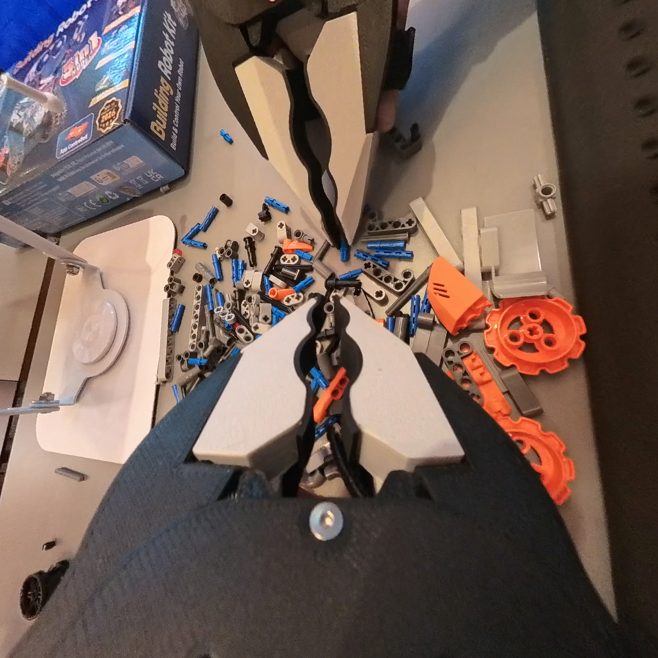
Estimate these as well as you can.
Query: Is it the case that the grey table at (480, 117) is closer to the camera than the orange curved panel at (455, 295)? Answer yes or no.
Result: No
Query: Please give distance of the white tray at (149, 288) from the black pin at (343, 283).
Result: 7.6 inches
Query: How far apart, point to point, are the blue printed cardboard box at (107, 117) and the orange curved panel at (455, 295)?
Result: 12.1 inches
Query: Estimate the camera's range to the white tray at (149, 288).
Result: 10.1 inches
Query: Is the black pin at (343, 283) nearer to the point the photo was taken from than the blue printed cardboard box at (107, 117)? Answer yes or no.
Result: Yes
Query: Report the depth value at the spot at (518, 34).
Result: 6.8 inches
